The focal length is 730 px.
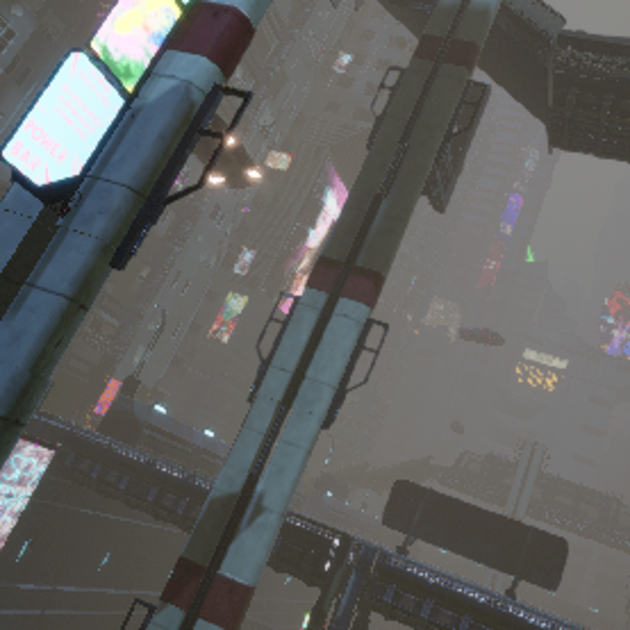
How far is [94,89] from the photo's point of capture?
36.3ft

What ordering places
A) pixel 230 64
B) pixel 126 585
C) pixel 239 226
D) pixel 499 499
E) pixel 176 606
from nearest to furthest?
pixel 230 64 → pixel 176 606 → pixel 126 585 → pixel 239 226 → pixel 499 499

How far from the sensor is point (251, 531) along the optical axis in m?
20.1

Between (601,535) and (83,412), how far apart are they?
171 feet

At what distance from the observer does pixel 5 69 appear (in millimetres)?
38915

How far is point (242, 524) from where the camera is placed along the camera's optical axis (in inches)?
796

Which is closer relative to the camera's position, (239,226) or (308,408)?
(308,408)

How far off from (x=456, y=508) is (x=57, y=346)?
2348cm

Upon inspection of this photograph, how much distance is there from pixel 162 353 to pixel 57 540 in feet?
81.5

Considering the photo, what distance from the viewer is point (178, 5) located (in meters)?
11.9

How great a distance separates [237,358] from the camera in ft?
211

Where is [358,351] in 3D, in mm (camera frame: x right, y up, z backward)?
(1375, -980, -21267)

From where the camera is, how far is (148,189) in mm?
11595

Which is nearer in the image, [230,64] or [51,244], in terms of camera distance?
[51,244]

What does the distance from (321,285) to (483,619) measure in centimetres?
1240

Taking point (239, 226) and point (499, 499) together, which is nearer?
point (239, 226)

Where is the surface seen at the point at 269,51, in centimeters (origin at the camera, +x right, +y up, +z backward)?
(-340, 2139, -5822)

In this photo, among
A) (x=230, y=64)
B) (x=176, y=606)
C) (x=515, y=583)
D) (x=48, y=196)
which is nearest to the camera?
(x=48, y=196)

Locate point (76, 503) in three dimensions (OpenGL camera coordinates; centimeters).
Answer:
(-962, -769, -3354)

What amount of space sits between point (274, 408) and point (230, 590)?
4.65 m

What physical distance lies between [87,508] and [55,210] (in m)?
26.0

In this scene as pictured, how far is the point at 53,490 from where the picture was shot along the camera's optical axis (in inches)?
1261

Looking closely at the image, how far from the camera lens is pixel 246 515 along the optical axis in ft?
66.5
